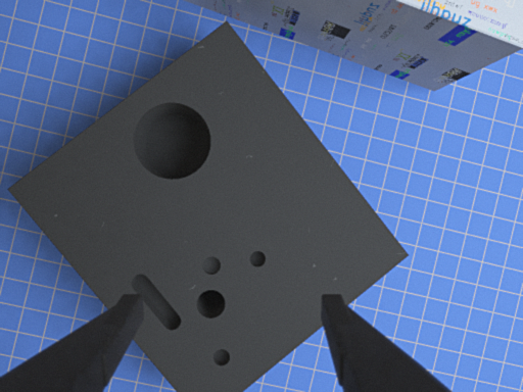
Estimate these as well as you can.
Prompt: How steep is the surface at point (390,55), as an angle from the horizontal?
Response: 90°.

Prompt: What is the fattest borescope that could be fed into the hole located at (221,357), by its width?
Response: 0.01 m.

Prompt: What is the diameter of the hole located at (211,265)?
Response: 0.01 m.

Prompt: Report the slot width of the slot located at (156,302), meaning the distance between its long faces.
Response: 0.01 m.

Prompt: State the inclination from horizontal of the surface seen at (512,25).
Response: 0°.

